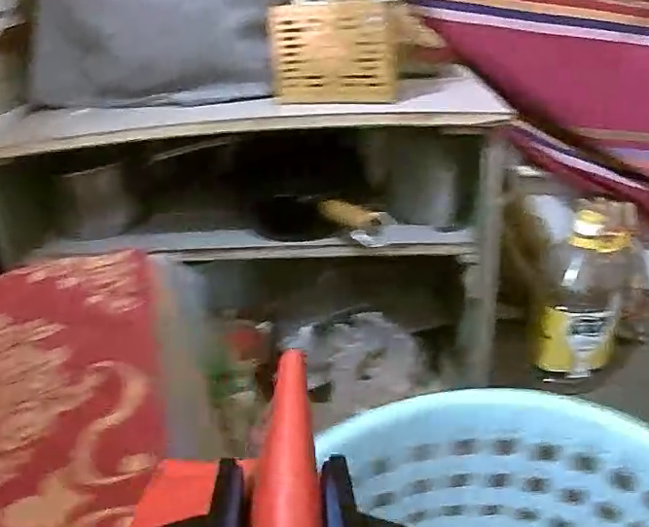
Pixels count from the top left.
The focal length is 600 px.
larger camera distance the spot at (362, 245) or the spot at (514, 304) - The spot at (514, 304)
straight-line distance the spot at (530, 329) to the spot at (362, 245) - 45.2 cm
distance between the spot at (72, 69) and the spot at (421, 140) - 58.4 cm
the spot at (530, 329) depth from viewpoint - 108.8 cm
the spot at (514, 304) distance from the spot at (522, 412) - 89.8 cm
lens-to-spot at (522, 412) distance - 29.6 cm
distance from camera to the spot at (421, 140) - 80.6 cm
